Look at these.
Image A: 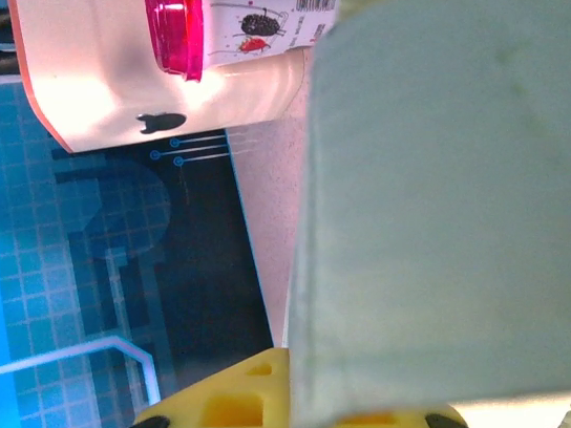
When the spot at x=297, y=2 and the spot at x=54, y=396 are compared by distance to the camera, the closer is the spot at x=297, y=2.
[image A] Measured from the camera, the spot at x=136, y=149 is 0.756 m away.
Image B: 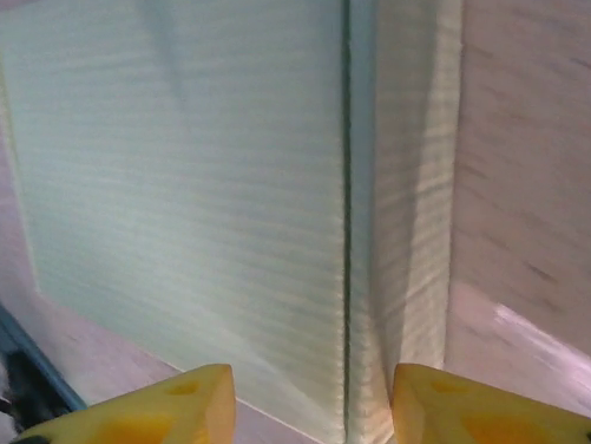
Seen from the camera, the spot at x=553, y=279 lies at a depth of 0.099 m.
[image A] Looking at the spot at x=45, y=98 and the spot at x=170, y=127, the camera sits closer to the spot at x=45, y=98.
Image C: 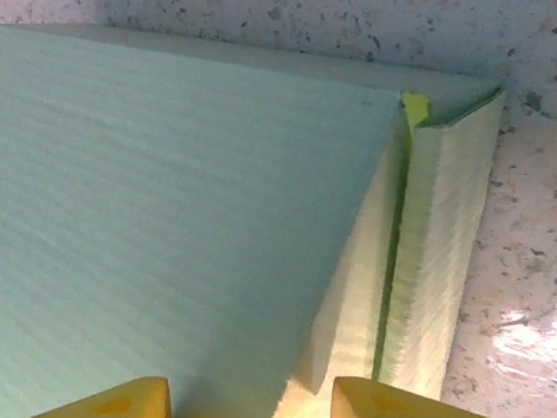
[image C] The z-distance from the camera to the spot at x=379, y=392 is 0.083 m.
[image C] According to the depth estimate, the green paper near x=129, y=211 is 0.114 m from the camera.
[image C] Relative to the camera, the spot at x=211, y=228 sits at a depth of 0.102 m.
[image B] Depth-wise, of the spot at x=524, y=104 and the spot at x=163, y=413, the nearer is the spot at x=163, y=413.
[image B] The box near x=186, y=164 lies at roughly 0.118 m from the camera.
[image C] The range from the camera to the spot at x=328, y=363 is 0.095 m.
